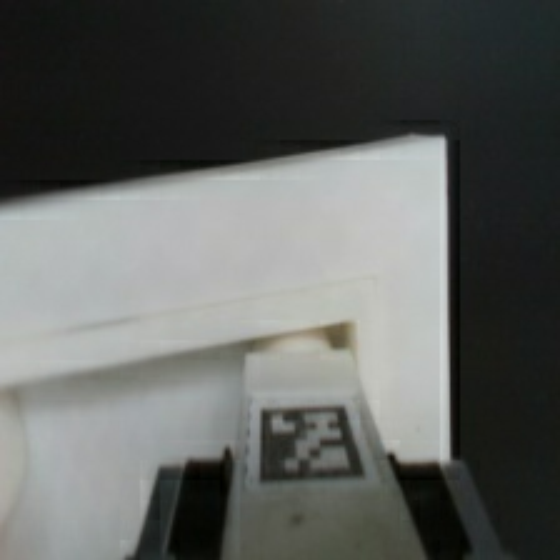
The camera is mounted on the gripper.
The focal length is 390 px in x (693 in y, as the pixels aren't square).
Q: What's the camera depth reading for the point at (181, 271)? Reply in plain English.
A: Roughly 113 millimeters.
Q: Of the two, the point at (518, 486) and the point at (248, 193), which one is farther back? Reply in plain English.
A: The point at (518, 486), by depth.
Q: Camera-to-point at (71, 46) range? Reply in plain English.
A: The camera is 132 millimeters from the point at (71, 46).
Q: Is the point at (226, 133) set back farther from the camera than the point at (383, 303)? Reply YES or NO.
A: YES.
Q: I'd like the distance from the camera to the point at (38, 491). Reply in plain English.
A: Around 146 millimeters.
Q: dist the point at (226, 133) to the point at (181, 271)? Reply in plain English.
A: It's about 37 millimeters.
